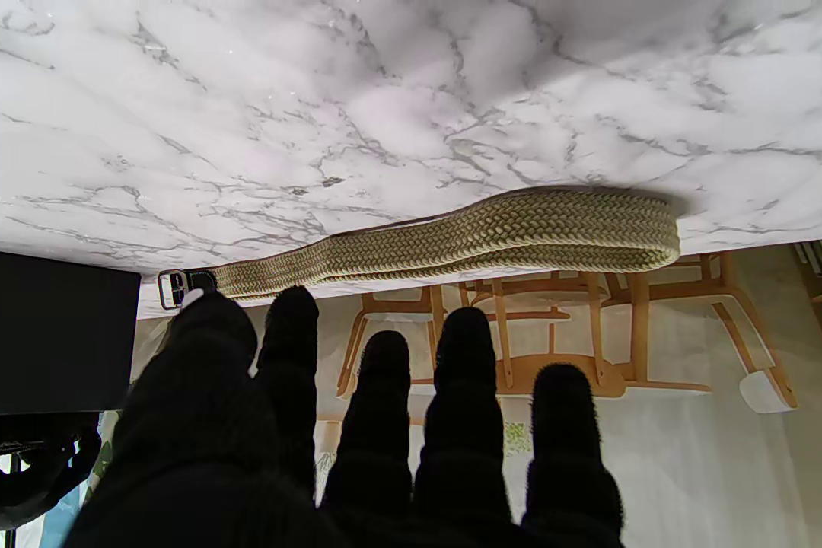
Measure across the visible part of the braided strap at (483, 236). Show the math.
Real size ≈ 27.2 cm
Endpoints: (290, 250), (675, 224)
Size in the image = √((675 − 290)² + (250 − 224)²) = 386 px
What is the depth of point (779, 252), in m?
0.533
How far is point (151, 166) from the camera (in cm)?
21.9
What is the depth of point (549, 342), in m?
0.596
